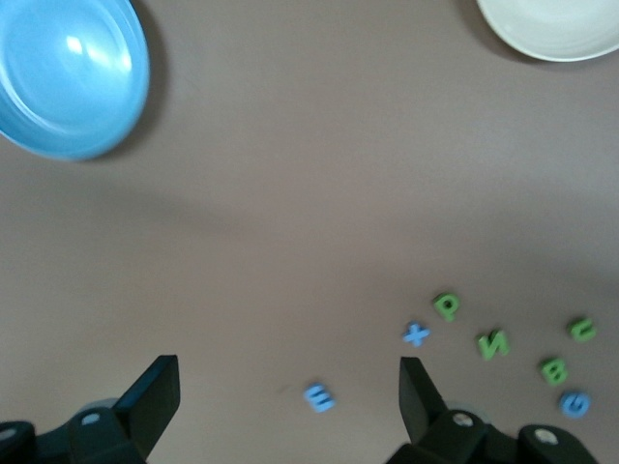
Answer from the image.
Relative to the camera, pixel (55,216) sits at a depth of 17.2 inches.
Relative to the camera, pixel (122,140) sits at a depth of 16.2 inches.
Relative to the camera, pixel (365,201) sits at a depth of 16.5 inches.
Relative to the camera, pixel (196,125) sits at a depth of 15.9 inches.
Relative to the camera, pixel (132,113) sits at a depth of 15.1 inches.
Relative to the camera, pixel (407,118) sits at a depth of 15.6 inches.
